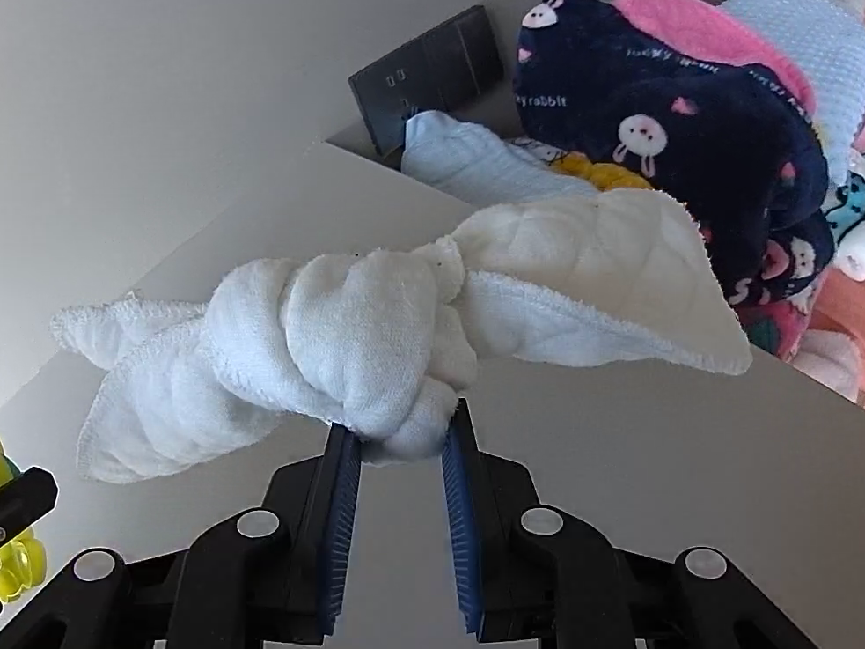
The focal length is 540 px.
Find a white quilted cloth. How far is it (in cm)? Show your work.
Pixel: (374, 343)
Edges: (378, 250), (425, 455)
Apparent size = sqrt((425 - 378)^2 + (455 - 250)^2) = 210 px
True size: about 4.2 cm
Distance from the camera = focal length * true size / apparent size = 540 * 4.2 / 210 = 10.8 cm
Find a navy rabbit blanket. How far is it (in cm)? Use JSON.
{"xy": [716, 136], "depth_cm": 34.7}
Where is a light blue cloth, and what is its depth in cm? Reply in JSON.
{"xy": [839, 53], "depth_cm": 52.5}
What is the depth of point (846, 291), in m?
0.464
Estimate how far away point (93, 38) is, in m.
0.298
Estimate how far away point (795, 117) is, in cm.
33.0
